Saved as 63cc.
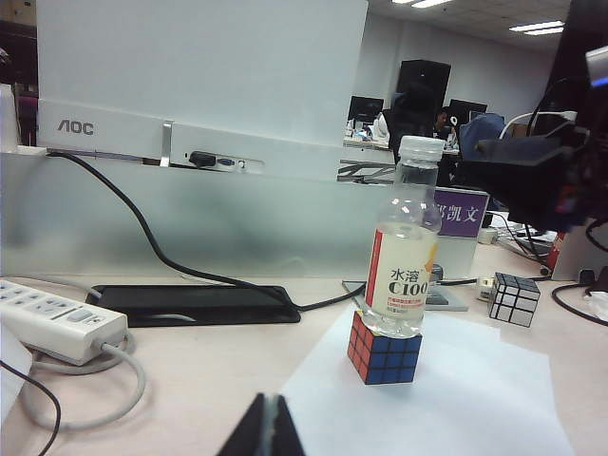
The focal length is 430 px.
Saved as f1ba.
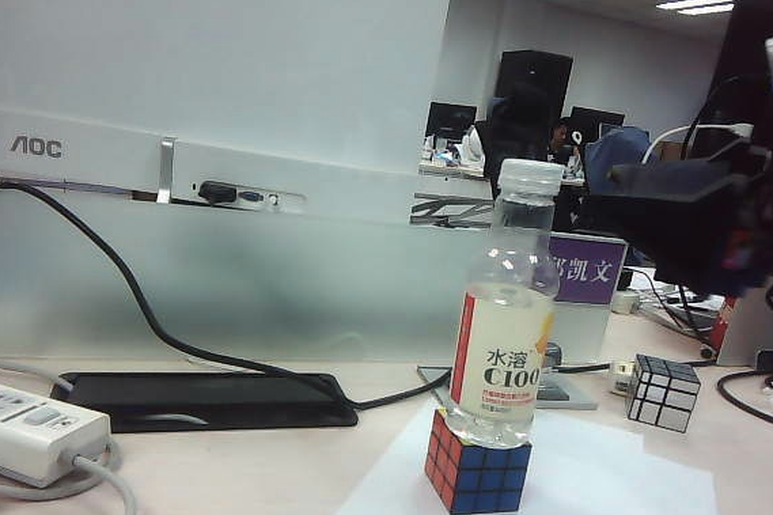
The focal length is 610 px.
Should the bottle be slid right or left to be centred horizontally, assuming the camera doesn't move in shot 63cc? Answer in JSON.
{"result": "left"}

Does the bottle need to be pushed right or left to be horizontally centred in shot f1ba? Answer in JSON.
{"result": "left"}

